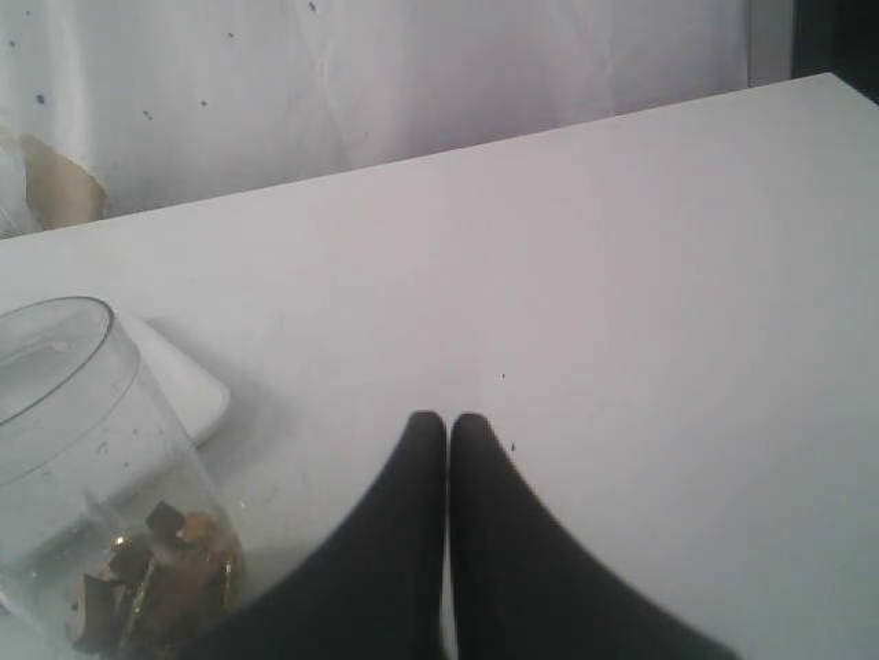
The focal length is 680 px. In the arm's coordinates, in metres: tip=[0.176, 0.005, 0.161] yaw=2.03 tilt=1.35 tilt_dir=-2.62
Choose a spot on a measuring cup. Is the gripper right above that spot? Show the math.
Measuring cup: at (83, 469)
Going straight down, the gripper lands: below the image
Gap right in the image ~ -0.149 m
Gap up in the image ~ 0.093 m
Image right, in the arm's axes = (cos(yaw), sin(yaw)) = (cos(2.03), sin(2.03)) = (-0.443, 0.896)
Image up, in the arm's axes = (-sin(yaw), cos(yaw)) = (-0.896, -0.443)
Move = gap right * image right + gap up * image up = -0.149 * (-0.443, 0.896) + 0.093 * (-0.896, -0.443) = (-0.017, -0.175) m
Goal = tip + move = (0.176, 0.005) + (-0.017, -0.175) = (0.159, -0.170) m
Length of the move = sqrt((-0.017)**2 + (-0.175)**2) = 0.176 m
Lined up (within 0.02 m)? 0.176 >= 0.02, so no
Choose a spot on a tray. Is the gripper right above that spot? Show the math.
Tray: at (180, 387)
Going straight down, the gripper lands: below the image
Gap right in the image ~ -0.245 m
Gap up in the image ~ 0.304 m
Image right, in the arm's axes = (cos(yaw), sin(yaw)) = (cos(2.03), sin(2.03)) = (-0.443, 0.896)
Image up, in the arm's axes = (-sin(yaw), cos(yaw)) = (-0.896, -0.443)
Move = gap right * image right + gap up * image up = -0.245 * (-0.443, 0.896) + 0.304 * (-0.896, -0.443) = (-0.164, -0.354) m
Goal = tip + move = (0.176, 0.005) + (-0.164, -0.354) = (0.012, -0.349) m
Length of the move = sqrt((-0.164)**2 + (-0.354)**2) = 0.390 m
Lined up (within 0.02 m)? 0.390 >= 0.02, so no
